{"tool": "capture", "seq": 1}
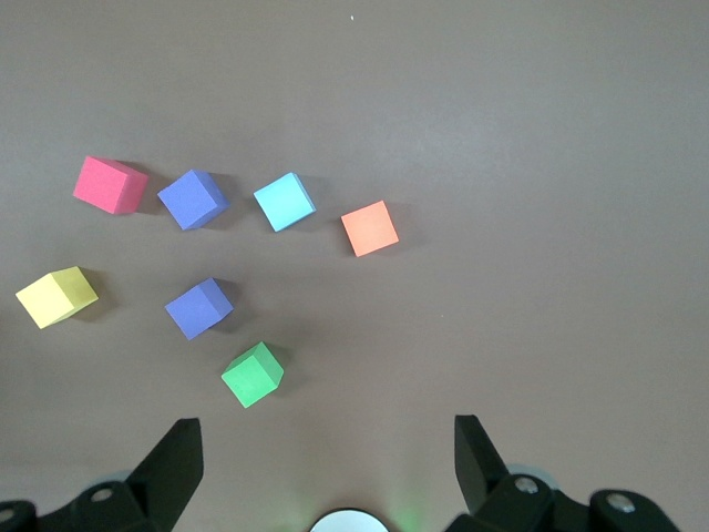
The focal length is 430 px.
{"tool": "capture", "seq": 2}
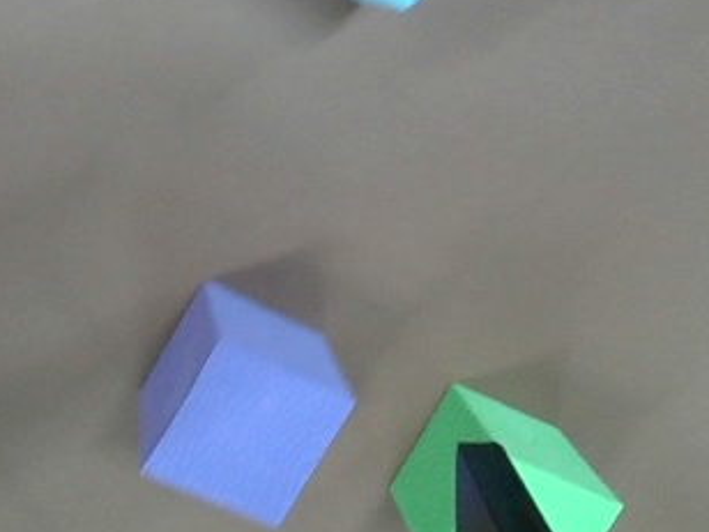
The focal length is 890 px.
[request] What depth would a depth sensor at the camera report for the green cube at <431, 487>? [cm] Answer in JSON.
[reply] {"result_cm": 38.8}
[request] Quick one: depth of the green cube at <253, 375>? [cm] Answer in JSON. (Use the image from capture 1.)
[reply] {"result_cm": 62.2}
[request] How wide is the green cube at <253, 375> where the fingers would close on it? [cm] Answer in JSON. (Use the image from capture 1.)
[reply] {"result_cm": 7.9}
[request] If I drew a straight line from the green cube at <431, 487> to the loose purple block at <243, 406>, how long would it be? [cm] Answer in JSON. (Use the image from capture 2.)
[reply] {"result_cm": 11.3}
